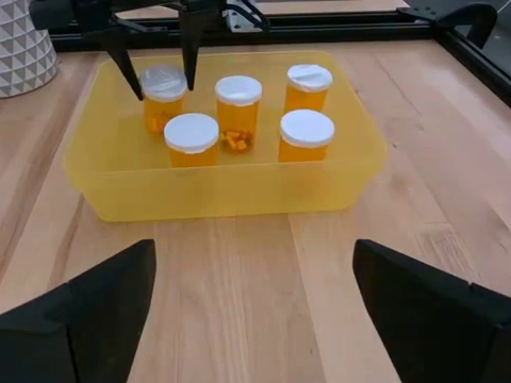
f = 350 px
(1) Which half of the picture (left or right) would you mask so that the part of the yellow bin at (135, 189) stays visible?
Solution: Right.
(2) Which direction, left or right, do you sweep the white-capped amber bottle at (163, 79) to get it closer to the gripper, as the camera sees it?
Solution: Right.
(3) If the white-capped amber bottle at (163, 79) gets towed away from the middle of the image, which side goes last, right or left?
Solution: Right.
